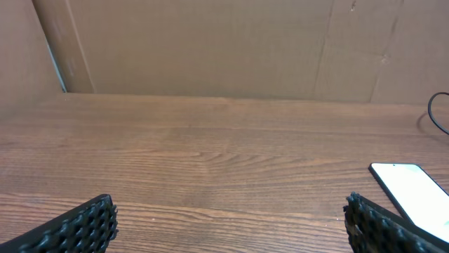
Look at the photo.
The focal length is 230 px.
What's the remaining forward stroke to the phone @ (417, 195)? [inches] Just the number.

6.5

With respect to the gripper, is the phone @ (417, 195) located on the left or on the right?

right

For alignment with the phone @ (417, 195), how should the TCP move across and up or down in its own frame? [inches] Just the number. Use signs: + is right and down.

(10.3, 5.8)

